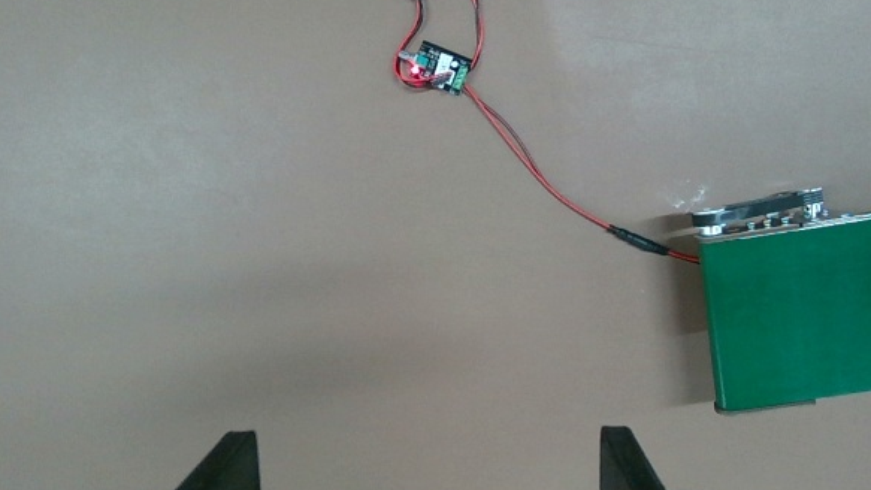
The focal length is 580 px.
How much further along its pointing direction must the tool tip go to reach the level of the small circuit board at (436,60) in inches? Just the number.
14.9
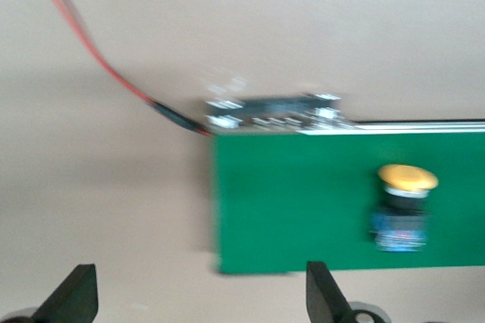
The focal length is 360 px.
How much further along its pointing direction must the tool tip go to reach the level of the orange-yellow-capped button in inches? Just the number.
6.3
